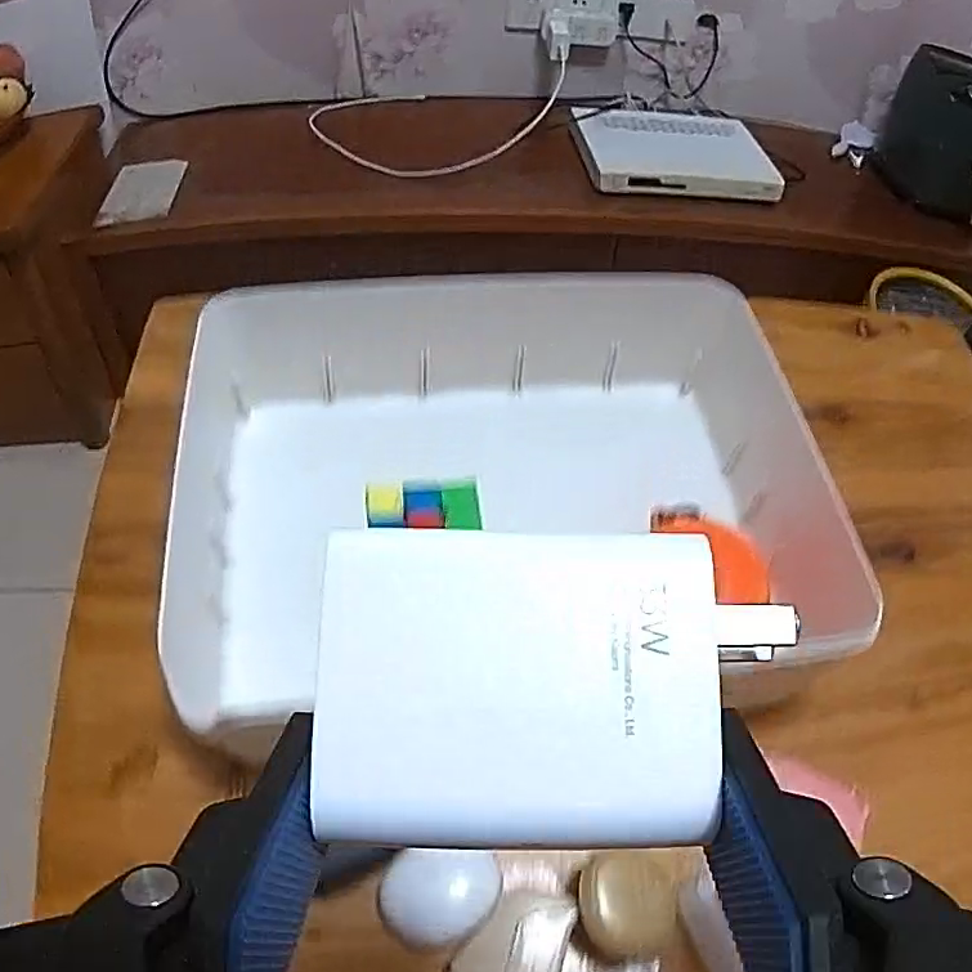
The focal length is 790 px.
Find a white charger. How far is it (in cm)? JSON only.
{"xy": [518, 688], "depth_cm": 9.9}
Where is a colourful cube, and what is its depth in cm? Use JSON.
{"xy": [424, 502], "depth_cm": 37.0}
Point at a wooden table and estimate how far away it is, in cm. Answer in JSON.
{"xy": [955, 758], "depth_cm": 37.2}
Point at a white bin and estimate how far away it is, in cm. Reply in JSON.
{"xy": [198, 491], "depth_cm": 35.8}
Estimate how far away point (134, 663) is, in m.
0.365
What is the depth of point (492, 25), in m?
1.170
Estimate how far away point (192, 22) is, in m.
1.083
